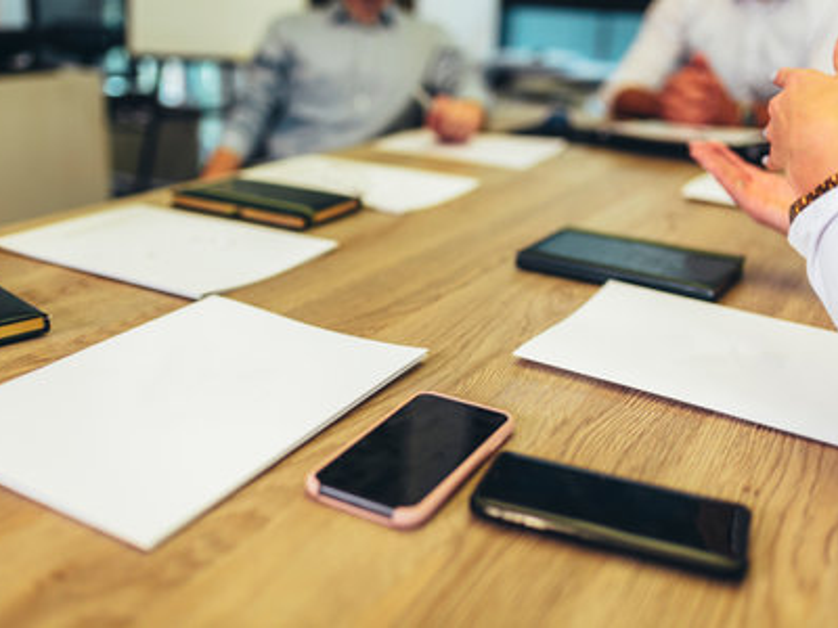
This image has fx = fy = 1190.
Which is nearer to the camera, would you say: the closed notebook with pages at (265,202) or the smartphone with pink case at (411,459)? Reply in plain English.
The smartphone with pink case is the nearer one.
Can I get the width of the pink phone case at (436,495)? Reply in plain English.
About 2.4 inches.
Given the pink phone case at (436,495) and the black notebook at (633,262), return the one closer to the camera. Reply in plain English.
The pink phone case is closer.
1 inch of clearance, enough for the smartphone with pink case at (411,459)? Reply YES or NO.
NO
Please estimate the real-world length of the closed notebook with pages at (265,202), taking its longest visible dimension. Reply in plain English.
Approximately 6.9 inches.
